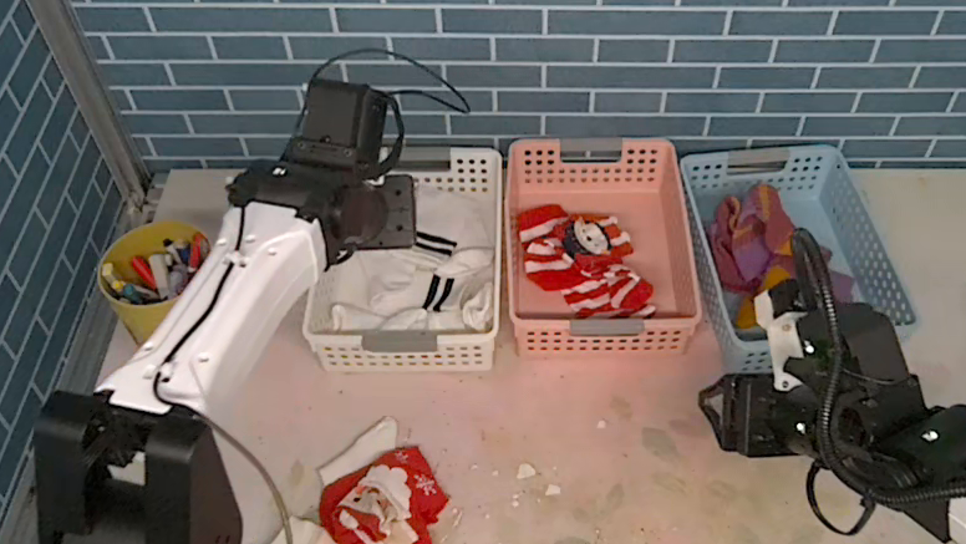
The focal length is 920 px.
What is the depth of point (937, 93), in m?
1.17
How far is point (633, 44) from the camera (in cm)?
110.3
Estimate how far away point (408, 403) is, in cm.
101.7
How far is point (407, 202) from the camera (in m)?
0.82
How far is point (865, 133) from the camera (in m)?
1.22
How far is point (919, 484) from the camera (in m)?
0.59
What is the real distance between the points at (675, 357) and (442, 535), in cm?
32.6
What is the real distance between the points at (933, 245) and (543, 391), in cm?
55.7
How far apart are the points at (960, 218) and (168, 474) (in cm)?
105.6
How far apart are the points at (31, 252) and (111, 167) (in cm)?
21.1
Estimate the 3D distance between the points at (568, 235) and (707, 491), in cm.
33.7
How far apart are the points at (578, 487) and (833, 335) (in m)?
0.40
